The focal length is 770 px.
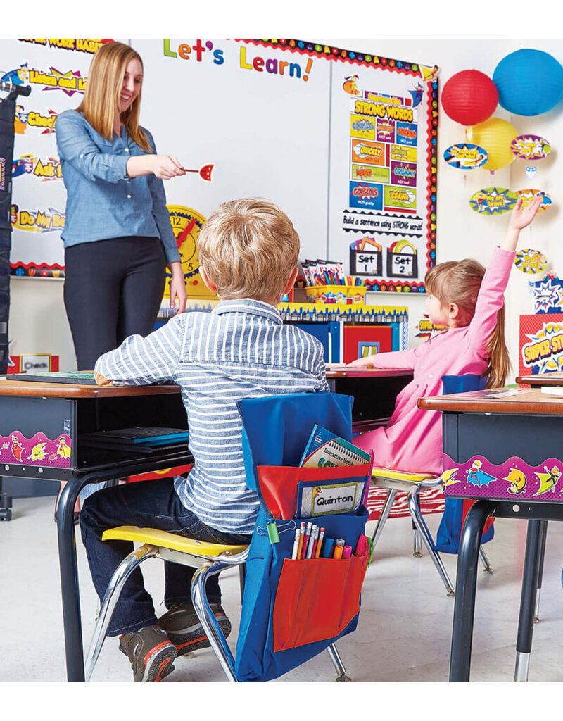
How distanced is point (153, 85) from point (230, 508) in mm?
3142

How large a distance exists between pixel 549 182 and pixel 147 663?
4299 millimetres

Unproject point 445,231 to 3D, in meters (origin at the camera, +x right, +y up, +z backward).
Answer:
(1.05, 0.82, -4.91)

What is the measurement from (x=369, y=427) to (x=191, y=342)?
1.15 m

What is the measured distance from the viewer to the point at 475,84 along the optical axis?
4406 mm

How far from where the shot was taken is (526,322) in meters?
4.00

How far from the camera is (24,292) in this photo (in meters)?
3.59

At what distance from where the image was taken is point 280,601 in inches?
47.1

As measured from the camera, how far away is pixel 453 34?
467cm

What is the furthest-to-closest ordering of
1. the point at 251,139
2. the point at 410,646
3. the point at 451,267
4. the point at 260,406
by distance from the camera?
the point at 251,139 → the point at 451,267 → the point at 410,646 → the point at 260,406

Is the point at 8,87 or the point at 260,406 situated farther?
the point at 8,87

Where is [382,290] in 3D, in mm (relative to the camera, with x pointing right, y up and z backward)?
(609, 422, -4641)

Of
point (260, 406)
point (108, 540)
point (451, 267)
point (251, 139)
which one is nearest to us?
point (260, 406)

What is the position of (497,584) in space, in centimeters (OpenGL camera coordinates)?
(61, -63, -219)

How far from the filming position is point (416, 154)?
15.8ft

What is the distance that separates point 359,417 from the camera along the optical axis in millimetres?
2408

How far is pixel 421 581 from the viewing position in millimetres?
2211

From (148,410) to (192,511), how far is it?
469 mm

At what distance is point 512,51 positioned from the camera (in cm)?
491

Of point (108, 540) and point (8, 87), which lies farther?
point (8, 87)

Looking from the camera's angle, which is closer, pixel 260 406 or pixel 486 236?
pixel 260 406

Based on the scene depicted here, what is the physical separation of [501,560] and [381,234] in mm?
2617

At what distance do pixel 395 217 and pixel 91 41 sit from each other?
2.01 metres
